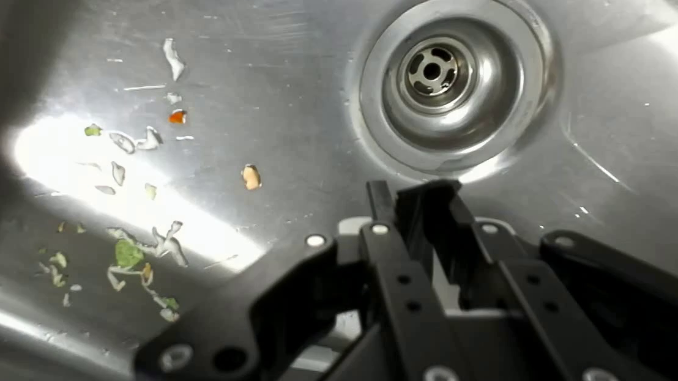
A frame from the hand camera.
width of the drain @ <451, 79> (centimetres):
11
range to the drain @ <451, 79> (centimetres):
28
